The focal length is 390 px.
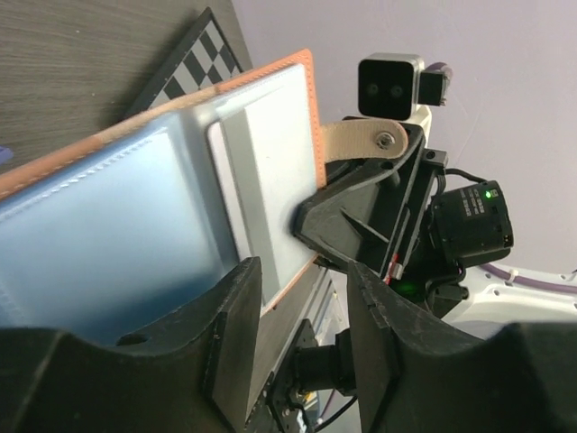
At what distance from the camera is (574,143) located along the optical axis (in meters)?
0.658

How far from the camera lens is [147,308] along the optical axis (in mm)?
115

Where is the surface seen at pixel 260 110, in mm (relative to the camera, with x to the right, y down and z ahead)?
(-10, -37, 137)

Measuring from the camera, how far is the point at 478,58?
2.160 feet

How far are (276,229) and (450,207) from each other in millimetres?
187

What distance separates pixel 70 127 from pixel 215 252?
0.256m

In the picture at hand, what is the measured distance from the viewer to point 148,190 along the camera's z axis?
0.107 meters

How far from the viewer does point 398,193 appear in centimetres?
23.5

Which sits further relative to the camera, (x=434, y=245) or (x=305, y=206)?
(x=434, y=245)

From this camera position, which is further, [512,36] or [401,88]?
[512,36]

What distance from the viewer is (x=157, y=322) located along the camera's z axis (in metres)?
0.087

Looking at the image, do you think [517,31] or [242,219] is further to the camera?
[517,31]

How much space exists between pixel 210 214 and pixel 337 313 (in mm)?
767

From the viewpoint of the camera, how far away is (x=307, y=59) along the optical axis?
15.7 centimetres

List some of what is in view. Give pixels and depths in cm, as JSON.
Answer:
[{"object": "pale grey credit card", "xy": [268, 177], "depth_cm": 15.0}]

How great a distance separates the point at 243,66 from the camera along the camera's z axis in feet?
2.330

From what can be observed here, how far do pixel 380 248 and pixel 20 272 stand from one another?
0.591 ft

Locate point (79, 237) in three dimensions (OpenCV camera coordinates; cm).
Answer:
(-4.9, 0.5, 9.4)
